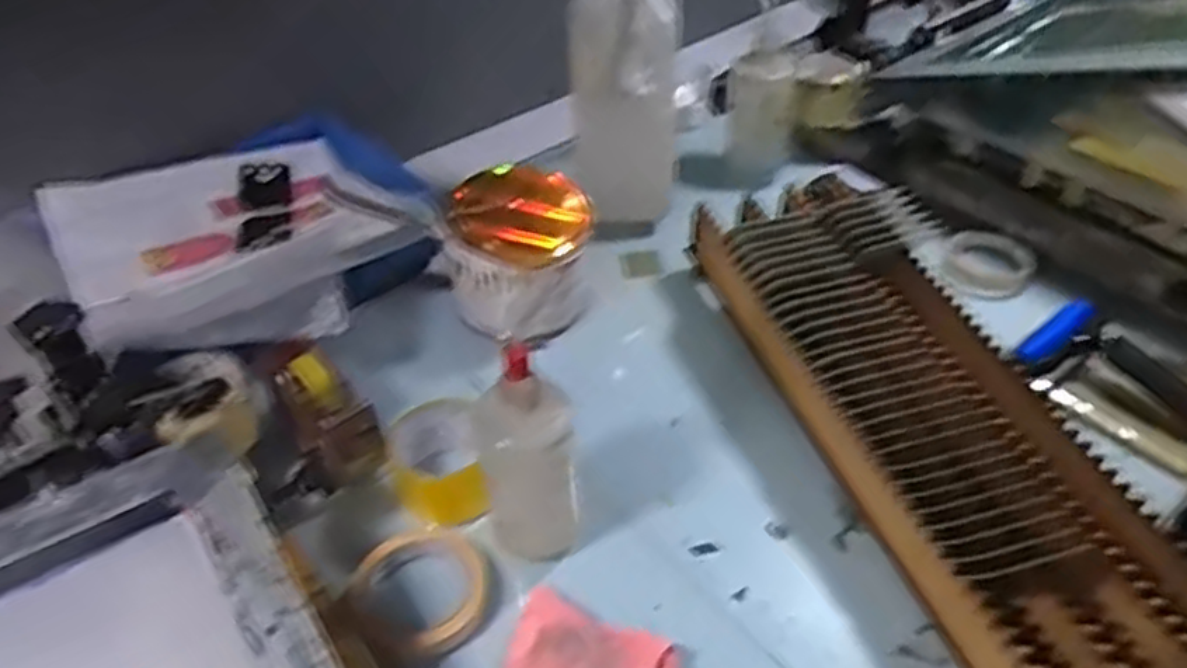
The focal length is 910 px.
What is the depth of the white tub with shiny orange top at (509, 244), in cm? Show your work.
Endpoints: (529, 164), (530, 345)
Real span ≈ 18.4 cm
Apparent span = √((530 − 529)² + (345 − 164)²) = 181 px
Distance from the camera = focal length × real span ÷ apparent span = 910 × 18.4 ÷ 181 = 92.5 cm
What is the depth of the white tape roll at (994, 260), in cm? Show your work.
Endpoints: (939, 264), (1036, 264)
Real span ≈ 10.3 cm
Apparent span = 1036 − 939 = 97 px
Distance from the camera = focal length × real span ÷ apparent span = 910 × 10.3 ÷ 97 = 96.6 cm
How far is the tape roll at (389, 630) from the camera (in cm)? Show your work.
Endpoints: (346, 594), (490, 594)
Real span ≈ 10.9 cm
Apparent span = 490 − 346 = 144 px
Distance from the camera = focal length × real span ÷ apparent span = 910 × 10.9 ÷ 144 = 68.9 cm
